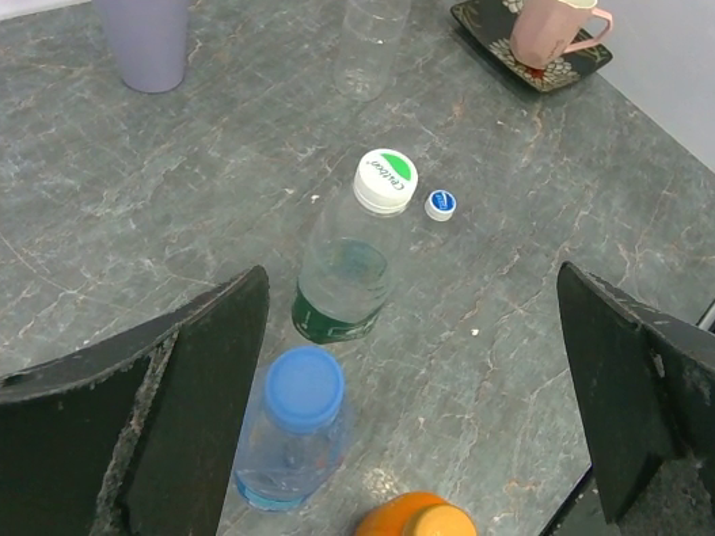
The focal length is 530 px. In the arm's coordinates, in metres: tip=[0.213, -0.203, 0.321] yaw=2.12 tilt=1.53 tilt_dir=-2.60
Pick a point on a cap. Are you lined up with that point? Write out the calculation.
Cap: at (304, 386)
Going straight down, the gripper lands at: (306, 483)
Error right in the picture ≈ -0.021 m
Error up in the picture ≈ -0.002 m
Picture right, in the arm's axes = (cos(yaw), sin(yaw)) = (cos(2.12), sin(2.12)) = (-0.522, 0.853)
Picture up, in the arm's axes = (-sin(yaw), cos(yaw)) = (-0.853, -0.522)
Move = error right × picture right + error up × picture up = -0.021 × (-0.522, 0.853) + (-0.002) × (-0.853, -0.522) = (0.013, -0.017) m
Goal = tip + move = (0.213, -0.203) + (0.013, -0.017) = (0.226, -0.220) m
Distance to move = √(0.013² + (-0.017)²) = 0.021 m
Lined up (within 0.02 m)? 0.021 ≥ 0.02, so no
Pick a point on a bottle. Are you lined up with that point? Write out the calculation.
Bottle: at (346, 281)
Going straight down, the gripper lands at: (306, 483)
Error right in the picture ≈ 0.000 m
Error up in the picture ≈ 0.086 m
Picture right, in the arm's axes = (cos(yaw), sin(yaw)) = (cos(2.12), sin(2.12)) = (-0.522, 0.853)
Picture up, in the arm's axes = (-sin(yaw), cos(yaw)) = (-0.853, -0.522)
Move = error right × picture right + error up × picture up = 0.000 × (-0.522, 0.853) + 0.086 × (-0.853, -0.522) = (-0.073, -0.045) m
Goal = tip + move = (0.213, -0.203) + (-0.073, -0.045) = (0.140, -0.248) m
Distance to move = √((-0.073)² + (-0.045)²) = 0.086 m
Lined up (within 0.02 m)? 0.086 ≥ 0.02, so no
